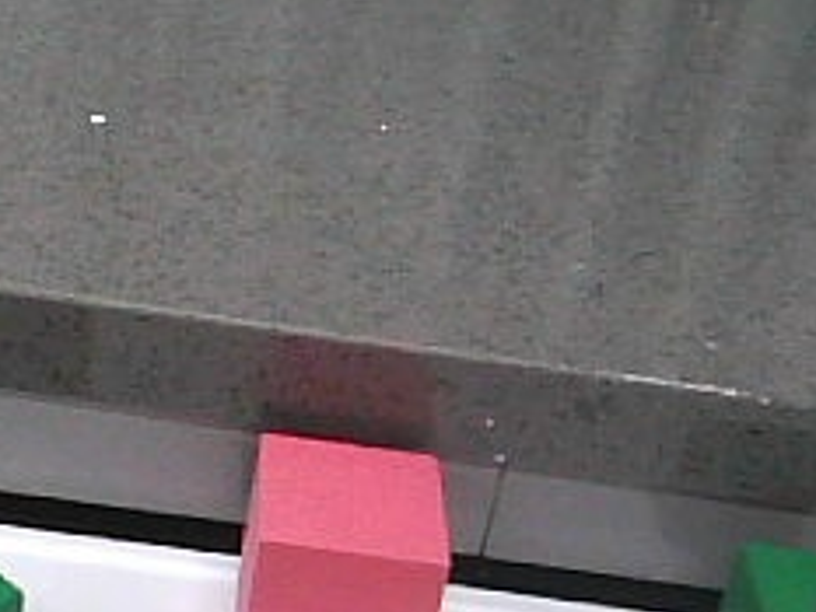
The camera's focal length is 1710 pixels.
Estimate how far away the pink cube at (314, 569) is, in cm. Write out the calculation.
True size ~ 6.2 cm
Endpoints: (242, 560), (444, 587)
Size in the image = sqrt((444 - 242)**2 + (587 - 560)**2) = 204 px
Distance = focal length * true size / size in the image = 1710 * 6.2 / 204 = 52.0 cm
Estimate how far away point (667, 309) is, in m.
0.613
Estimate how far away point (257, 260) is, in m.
0.604
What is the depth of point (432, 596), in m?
0.523
